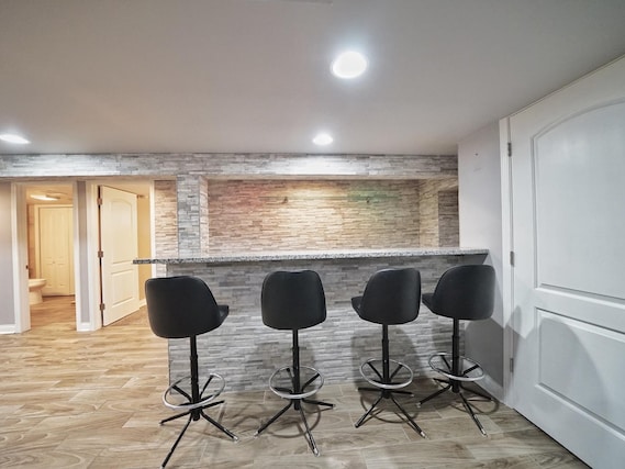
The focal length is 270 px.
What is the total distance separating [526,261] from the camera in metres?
1.81

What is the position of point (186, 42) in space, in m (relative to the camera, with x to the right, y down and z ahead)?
(-0.55, -0.83, 1.16)

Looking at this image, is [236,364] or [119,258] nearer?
[236,364]

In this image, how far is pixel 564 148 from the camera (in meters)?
1.55

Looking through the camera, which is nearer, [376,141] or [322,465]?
[322,465]

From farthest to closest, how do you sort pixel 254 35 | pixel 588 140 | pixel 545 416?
pixel 545 416, pixel 588 140, pixel 254 35

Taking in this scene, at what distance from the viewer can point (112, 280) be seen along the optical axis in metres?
4.13

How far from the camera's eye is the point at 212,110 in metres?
1.82

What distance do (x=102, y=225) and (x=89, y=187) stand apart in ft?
1.87

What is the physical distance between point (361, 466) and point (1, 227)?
5.22 metres

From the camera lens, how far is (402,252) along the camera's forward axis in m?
2.11

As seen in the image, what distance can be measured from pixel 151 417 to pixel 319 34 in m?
2.60

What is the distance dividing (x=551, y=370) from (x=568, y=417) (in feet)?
0.82

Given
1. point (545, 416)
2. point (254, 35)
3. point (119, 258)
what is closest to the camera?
point (254, 35)

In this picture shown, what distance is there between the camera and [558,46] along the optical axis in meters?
1.21

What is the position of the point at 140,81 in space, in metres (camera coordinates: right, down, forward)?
(-0.94, -0.84, 1.47)

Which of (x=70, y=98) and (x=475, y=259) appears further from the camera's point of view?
(x=475, y=259)

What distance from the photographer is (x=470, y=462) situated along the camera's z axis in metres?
1.50

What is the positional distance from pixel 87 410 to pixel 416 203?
4462 mm

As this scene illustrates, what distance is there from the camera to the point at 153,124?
205 cm

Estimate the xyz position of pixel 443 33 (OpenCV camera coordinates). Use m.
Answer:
(0.55, -0.85, 1.12)

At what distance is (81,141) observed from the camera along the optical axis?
240 cm

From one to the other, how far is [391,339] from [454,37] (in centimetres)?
218
